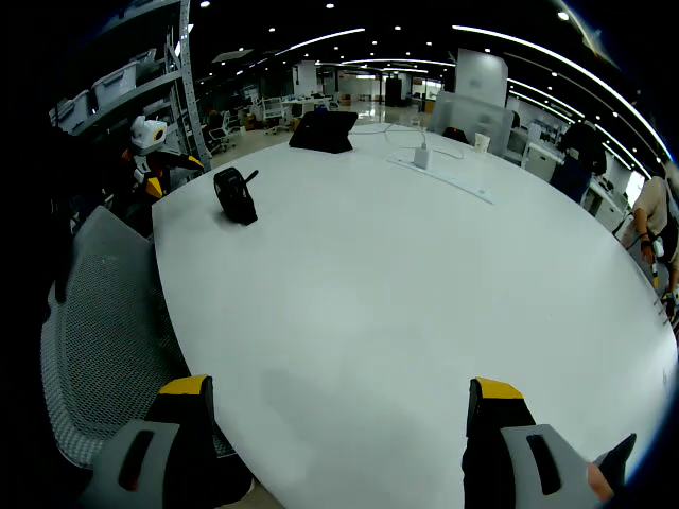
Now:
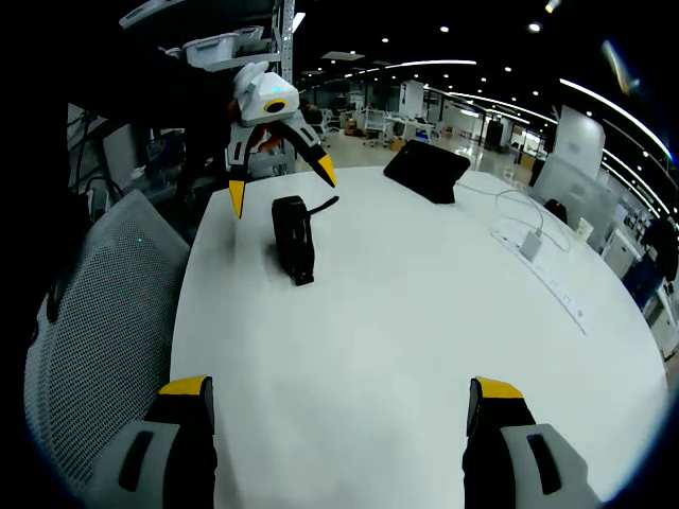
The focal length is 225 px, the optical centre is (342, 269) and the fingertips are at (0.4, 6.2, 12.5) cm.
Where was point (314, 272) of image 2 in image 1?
[256, 215]
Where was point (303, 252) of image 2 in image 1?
[246, 203]
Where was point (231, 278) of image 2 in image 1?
[195, 240]
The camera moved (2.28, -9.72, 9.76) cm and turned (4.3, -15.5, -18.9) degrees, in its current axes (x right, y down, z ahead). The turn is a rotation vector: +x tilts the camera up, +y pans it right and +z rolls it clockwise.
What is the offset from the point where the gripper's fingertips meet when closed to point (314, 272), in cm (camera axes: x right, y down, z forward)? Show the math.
Match in image 1: (256, 215)
Lens distortion: too large to triangulate
Depth by eye ≈ 29.5 cm
Right of the camera = (x − centre x) × depth / focal length = (314 − 342) × 29.5 / 225 = -3.7 cm
Down from the camera = (y − centre y) × depth / focal length = (272 − 269) × 29.5 / 225 = 0.4 cm
From the fingertips = (right, down, depth) − fingertips = (-3.7, 0.4, 29.5) − (0.4, 6.2, 12.5) = (-4.1, -5.8, 17.0) cm
Between the fingers? no
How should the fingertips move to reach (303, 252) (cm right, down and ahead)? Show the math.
Match in image 1: (246, 203)
Lens distortion: too large to triangulate
Depth by eye ≈ 28.1 cm
Right of the camera = (x − centre x) × depth / focal length = (303 − 342) × 28.1 / 225 = -4.9 cm
Down from the camera = (y − centre y) × depth / focal length = (252 − 269) × 28.1 / 225 = -2.1 cm
From the fingertips = (right, down, depth) − fingertips = (-4.9, -2.1, 28.1) − (0.4, 6.2, 12.5) = (-5.3, -8.3, 15.6) cm
Between the fingers? no
